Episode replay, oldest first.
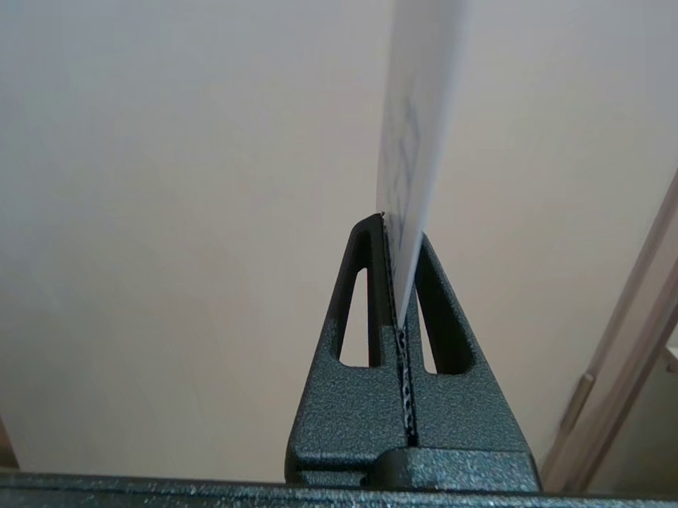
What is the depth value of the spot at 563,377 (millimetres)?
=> Somewhere near 656 mm.
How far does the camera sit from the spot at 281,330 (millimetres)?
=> Roughly 627 mm.
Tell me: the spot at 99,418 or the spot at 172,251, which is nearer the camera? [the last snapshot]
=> It looks like the spot at 172,251 is nearer.
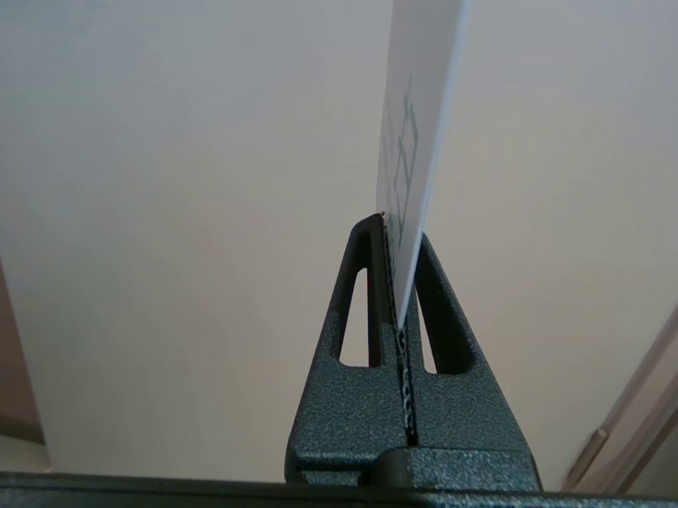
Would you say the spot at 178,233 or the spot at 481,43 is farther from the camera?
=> The spot at 178,233 is the more distant one.
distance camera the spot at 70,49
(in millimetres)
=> About 491 mm from the camera.
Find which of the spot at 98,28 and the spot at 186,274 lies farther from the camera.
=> Farther: the spot at 186,274
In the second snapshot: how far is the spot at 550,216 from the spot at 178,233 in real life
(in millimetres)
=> Looks like 451 mm.
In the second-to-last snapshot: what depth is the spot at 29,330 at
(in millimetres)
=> Around 634 mm.
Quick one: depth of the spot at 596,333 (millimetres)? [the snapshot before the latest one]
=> The camera is 615 mm from the spot at 596,333.
